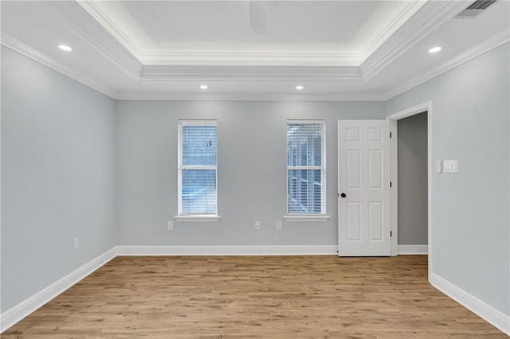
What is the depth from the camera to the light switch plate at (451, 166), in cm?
275.4
